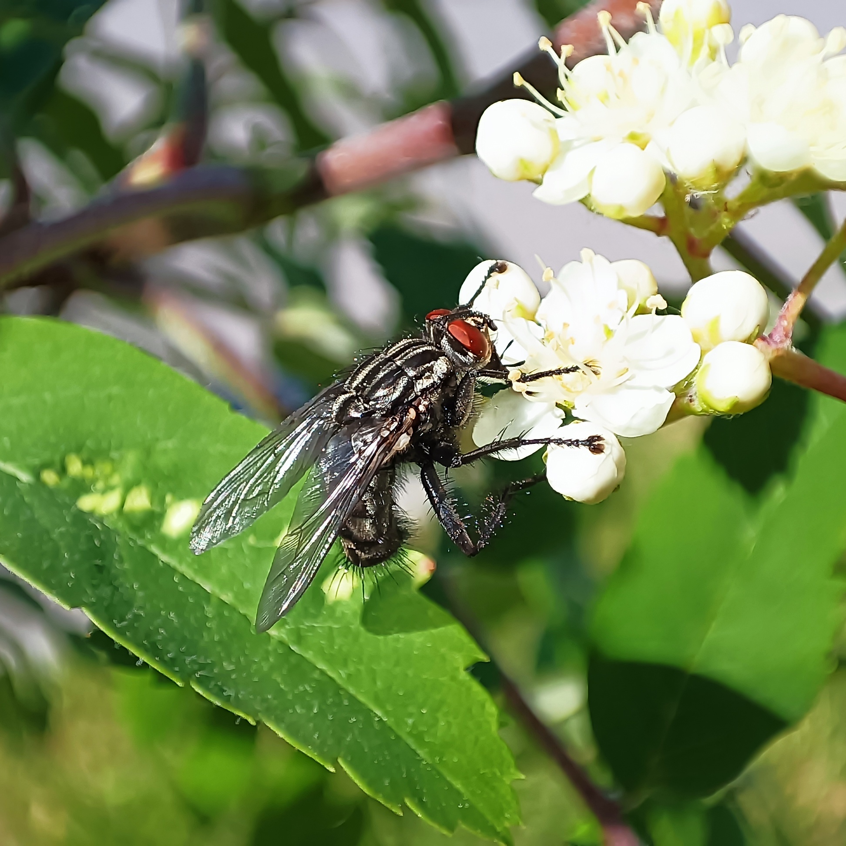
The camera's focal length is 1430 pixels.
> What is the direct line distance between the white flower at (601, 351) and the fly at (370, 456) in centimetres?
1.0cm.
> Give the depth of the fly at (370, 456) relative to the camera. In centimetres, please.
5.3cm.
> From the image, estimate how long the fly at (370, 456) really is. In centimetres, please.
1.4cm.
